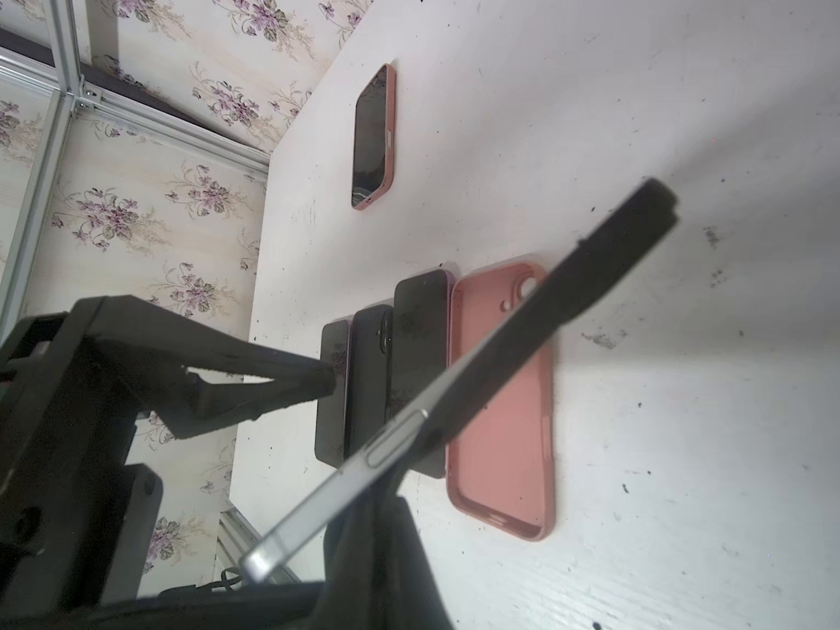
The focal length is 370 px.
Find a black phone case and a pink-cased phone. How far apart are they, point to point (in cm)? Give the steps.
Black phone case: pixel (330, 439), depth ≈ 40.1 cm
Pink-cased phone: pixel (388, 72), depth ≈ 41.8 cm
Gap across the image ≈ 38.9 cm
Depth gap = 41.8 − 40.1 = 1.7 cm
Total distance = √(gap across the image² + depth gap²) = √(38.9² + 1.7²) = 38.9 cm
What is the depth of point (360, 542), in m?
0.08
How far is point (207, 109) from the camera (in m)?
0.80
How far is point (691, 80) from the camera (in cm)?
17.9
